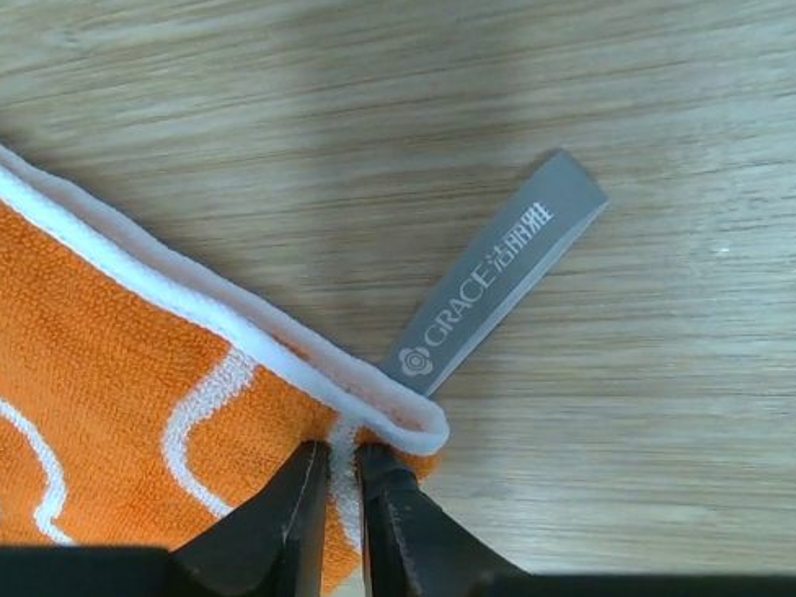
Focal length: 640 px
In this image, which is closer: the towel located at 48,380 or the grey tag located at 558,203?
grey tag

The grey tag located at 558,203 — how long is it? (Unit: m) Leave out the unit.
0.054

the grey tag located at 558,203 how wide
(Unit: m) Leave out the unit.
0.014

